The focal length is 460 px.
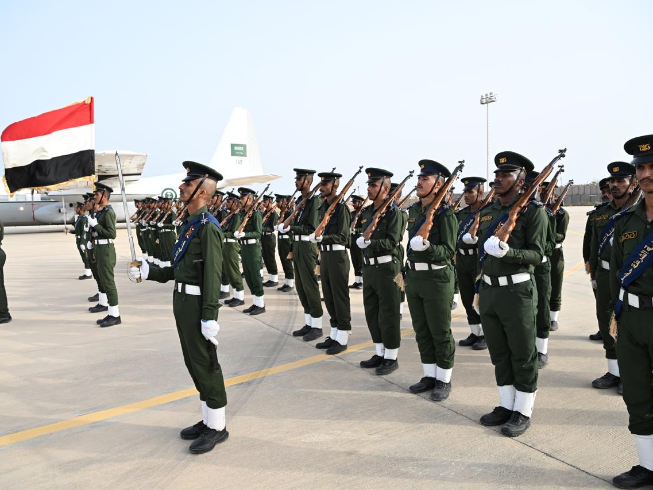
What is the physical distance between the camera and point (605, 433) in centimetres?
358

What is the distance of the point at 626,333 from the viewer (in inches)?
116

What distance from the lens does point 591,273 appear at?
4.92m

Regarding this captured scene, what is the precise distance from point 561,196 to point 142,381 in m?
5.76

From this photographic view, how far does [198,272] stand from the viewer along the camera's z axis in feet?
11.6

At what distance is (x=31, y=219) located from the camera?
1142 inches

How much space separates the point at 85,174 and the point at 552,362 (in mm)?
5913

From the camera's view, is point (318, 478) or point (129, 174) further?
point (129, 174)

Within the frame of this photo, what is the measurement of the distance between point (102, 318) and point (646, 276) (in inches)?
310

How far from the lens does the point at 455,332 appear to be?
663cm

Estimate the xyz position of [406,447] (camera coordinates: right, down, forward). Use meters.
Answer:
(0.59, 1.50, 3.42)

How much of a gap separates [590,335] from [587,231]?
4.44 ft

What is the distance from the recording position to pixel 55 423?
4.01m

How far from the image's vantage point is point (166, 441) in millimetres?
3643

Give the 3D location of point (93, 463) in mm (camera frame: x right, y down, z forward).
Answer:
(-1724, 1613, 3346)

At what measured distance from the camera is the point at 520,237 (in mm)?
3769

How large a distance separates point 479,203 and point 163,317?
5.55 meters

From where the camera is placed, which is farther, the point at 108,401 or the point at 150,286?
the point at 150,286

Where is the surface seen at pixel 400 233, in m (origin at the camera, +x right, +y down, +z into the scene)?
(0.79, -0.12, 5.00)

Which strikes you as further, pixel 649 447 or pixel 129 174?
pixel 129 174

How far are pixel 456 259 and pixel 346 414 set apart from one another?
319 centimetres

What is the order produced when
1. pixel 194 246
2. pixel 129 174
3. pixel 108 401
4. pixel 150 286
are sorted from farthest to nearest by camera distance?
pixel 129 174, pixel 150 286, pixel 108 401, pixel 194 246

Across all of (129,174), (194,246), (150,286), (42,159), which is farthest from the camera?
(129,174)
